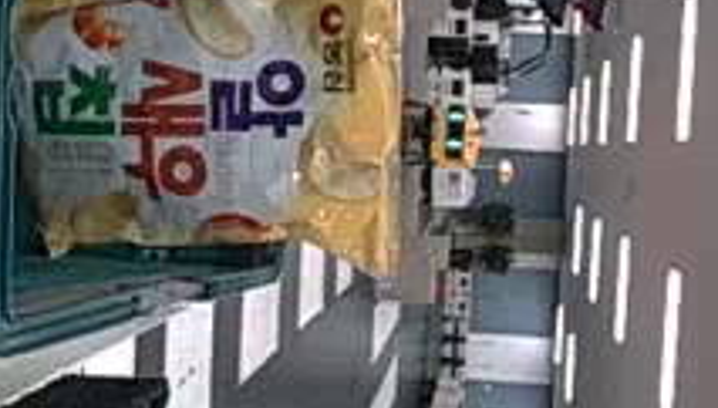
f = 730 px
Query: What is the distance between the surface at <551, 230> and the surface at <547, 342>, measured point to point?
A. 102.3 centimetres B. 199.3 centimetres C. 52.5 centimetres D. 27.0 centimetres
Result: B.
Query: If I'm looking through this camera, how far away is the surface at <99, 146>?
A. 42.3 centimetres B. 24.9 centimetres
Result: A.
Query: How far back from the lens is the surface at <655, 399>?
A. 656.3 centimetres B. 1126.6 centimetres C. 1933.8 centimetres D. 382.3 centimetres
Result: A.
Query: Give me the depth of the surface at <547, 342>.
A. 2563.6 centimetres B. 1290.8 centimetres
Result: B.
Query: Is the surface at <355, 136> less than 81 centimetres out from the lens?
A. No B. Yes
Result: B.
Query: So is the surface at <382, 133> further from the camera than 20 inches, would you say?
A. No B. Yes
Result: A.
